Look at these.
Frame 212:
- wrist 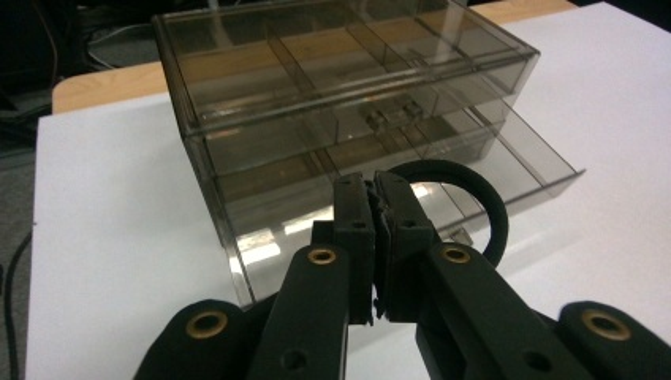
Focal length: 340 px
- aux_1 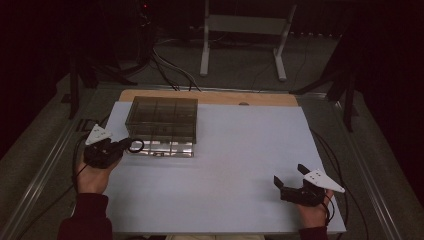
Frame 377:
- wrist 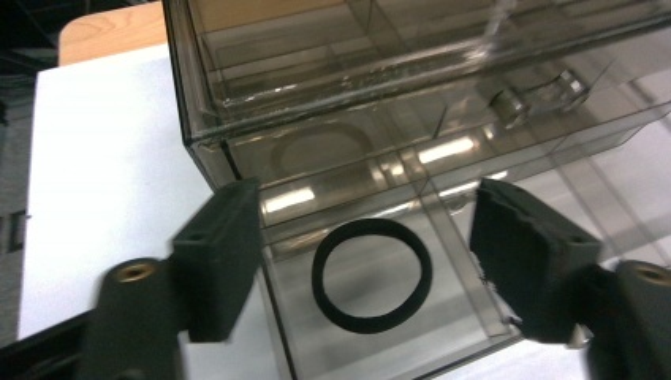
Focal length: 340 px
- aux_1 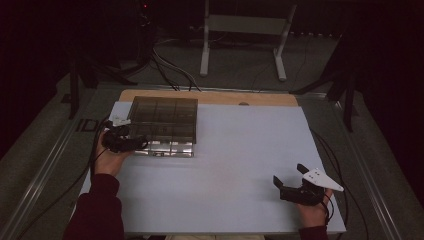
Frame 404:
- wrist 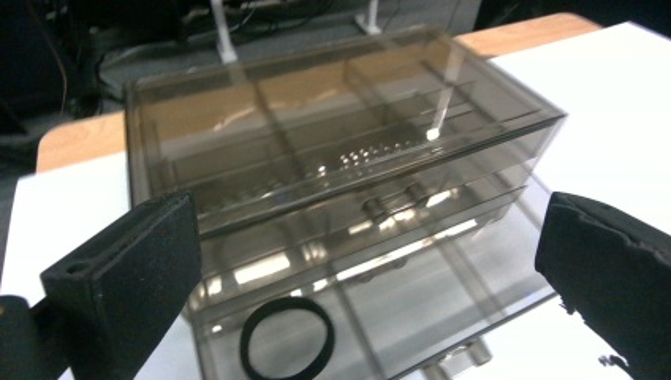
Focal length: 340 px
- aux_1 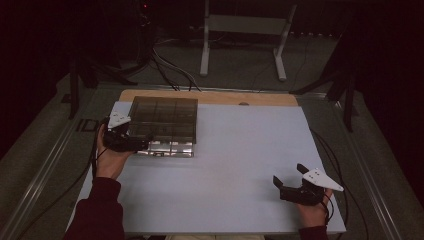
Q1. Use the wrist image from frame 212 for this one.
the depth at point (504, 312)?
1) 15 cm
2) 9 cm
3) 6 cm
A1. 3

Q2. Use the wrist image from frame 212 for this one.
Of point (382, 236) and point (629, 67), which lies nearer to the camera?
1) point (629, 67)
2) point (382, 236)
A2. 2

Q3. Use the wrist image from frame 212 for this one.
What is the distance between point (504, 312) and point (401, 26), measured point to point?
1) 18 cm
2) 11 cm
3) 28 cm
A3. 3

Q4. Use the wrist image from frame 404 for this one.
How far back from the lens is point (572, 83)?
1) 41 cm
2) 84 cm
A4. 1

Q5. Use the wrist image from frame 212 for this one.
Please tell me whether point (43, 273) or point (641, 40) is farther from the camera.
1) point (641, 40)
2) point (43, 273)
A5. 1

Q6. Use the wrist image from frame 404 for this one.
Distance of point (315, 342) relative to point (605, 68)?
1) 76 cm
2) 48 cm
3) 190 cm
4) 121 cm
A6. 2

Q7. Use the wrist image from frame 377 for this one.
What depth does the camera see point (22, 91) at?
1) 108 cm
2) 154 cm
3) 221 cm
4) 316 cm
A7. 1

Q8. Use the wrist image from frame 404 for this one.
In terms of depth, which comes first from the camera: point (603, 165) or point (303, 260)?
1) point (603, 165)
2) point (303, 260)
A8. 2

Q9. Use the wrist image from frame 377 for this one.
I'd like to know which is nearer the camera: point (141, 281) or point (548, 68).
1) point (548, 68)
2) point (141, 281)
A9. 2

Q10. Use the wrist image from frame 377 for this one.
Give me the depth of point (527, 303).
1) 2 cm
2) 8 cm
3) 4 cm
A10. 2

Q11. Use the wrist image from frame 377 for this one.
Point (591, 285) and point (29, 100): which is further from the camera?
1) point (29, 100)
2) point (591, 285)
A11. 1

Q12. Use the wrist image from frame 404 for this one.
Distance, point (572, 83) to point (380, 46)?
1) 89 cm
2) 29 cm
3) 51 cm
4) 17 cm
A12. 2

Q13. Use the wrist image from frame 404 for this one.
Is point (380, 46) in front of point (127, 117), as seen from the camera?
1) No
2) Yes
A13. 1

